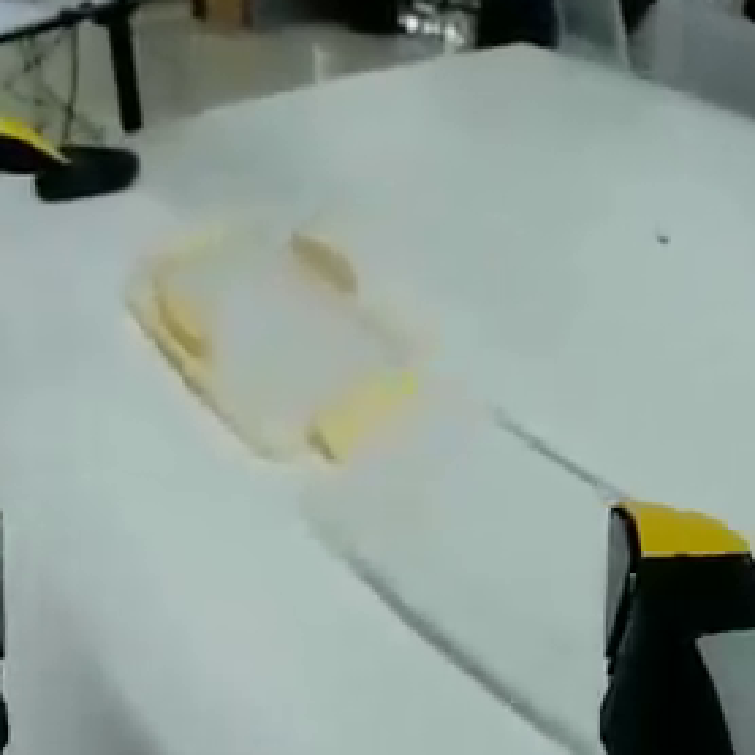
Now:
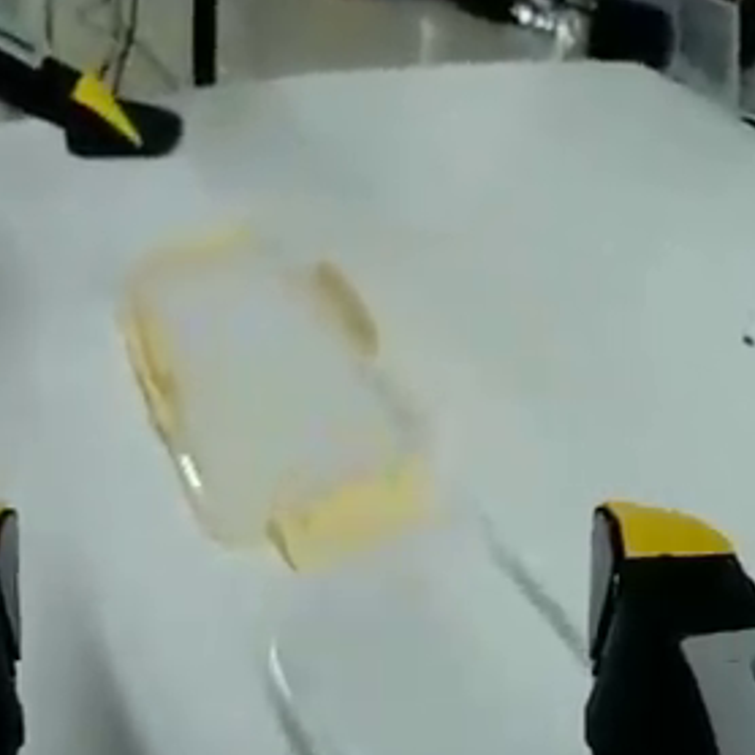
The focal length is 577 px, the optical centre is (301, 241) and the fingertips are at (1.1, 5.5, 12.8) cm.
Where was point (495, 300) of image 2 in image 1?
[446, 244]
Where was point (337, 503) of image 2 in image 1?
[358, 409]
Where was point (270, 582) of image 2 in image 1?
[315, 477]
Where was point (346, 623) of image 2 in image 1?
[391, 494]
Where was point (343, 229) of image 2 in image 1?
[304, 215]
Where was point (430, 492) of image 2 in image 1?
[434, 390]
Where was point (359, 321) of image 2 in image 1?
[339, 273]
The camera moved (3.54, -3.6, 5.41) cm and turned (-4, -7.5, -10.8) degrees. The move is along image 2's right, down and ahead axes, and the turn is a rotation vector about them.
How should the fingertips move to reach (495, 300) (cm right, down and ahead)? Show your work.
Same point in image 1: (446, 244)
Lens distortion: small
Corrected for the turn = (446, 244) rotated by (4, 7.5, 10.8) degrees = (530, 239)
Parallax in y = 239 - 300 = -61 px
Pixels from centre = 239 - 241 = -2 px
Depth = (focal length * move down - pixels from centre * move ahead) / parallax = (577 * (-3.6) - (-2) * 5.41) / (-61) = (-2077.2 - (-10.82)) / (-61) = -2066.38 / (-61) = 33.9 cm
Right of the camera ~ 11.9 cm
Down from the camera ~ 3.6 cm
Offset = (right, down, depth) - fingertips = (11.9, 3.6, 33.9) - (1.1, 5.5, 12.8) = (10.8, -1.9, 21.1) cm
Would closing now pinch that exact spot? no
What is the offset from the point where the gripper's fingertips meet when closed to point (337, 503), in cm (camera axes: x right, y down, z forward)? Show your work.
Same point in image 1: (358, 409)
Lens distortion: too large to triangulate
Depth by eye ~ 21.9 cm
Right of the camera ~ 1.5 cm
Down from the camera ~ 10.7 cm
Offset = (right, down, depth) - fingertips = (1.5, 10.7, 21.9) - (1.1, 5.5, 12.8) = (0.4, 5.2, 9.1) cm
Would closing now pinch that exact spot? no
